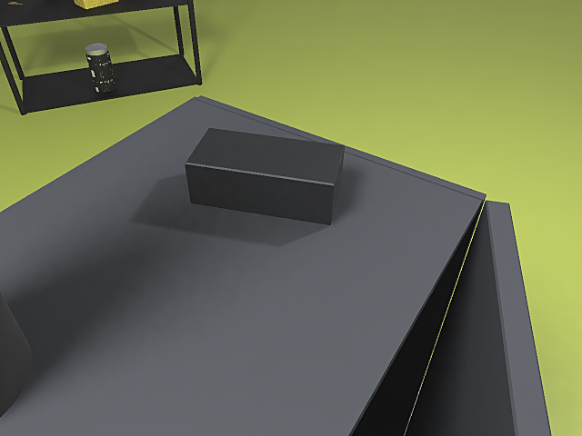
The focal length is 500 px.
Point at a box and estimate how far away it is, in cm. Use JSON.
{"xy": [265, 175], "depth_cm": 27.2}
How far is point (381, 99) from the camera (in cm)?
154.1
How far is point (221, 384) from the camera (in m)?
0.210
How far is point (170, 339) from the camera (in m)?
0.226
